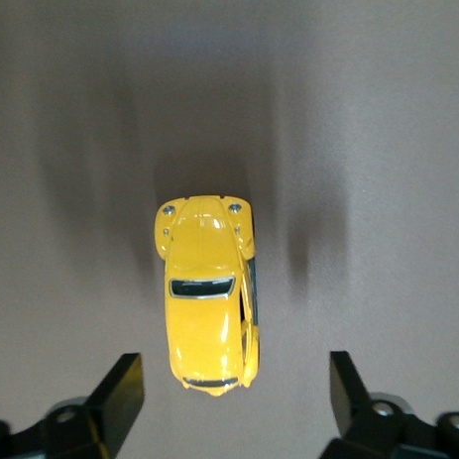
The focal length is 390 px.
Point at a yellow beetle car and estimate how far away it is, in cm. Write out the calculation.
Pixel: (203, 233)
Opposite edges: (201, 195), (213, 394)
Span in the image = sqrt((213 - 201)^2 + (394 - 195)^2) = 199 px
True span: about 9.0 cm
Depth = focal length * true span / span in the image = 390 * 9.0 / 199 = 17.6 cm
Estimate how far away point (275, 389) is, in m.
0.216
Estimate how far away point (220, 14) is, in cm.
17.2
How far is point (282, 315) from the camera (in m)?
0.206
